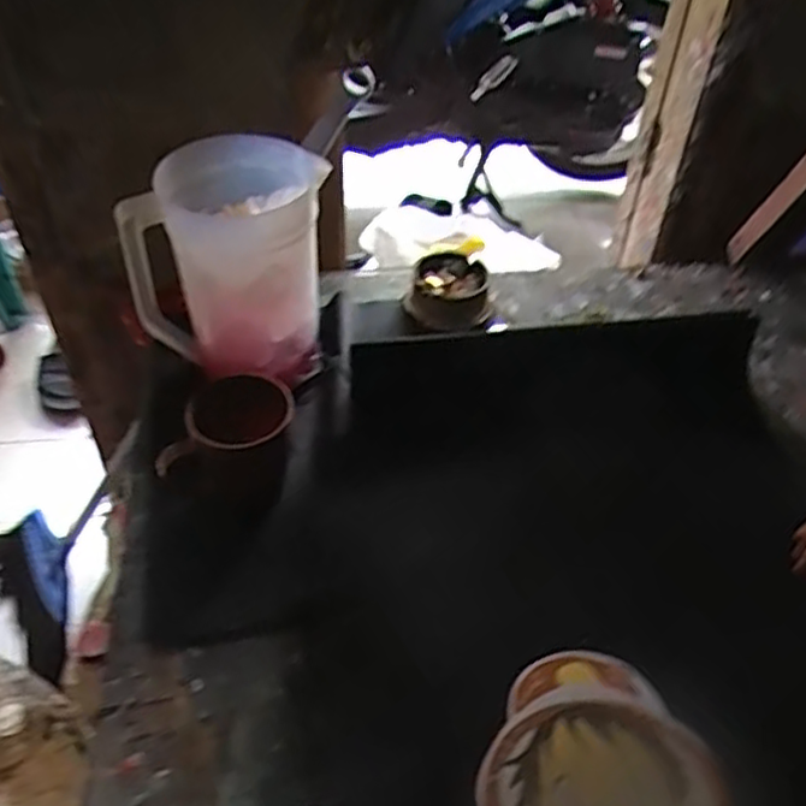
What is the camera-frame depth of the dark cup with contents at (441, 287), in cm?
87.2
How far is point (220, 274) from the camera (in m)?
0.677
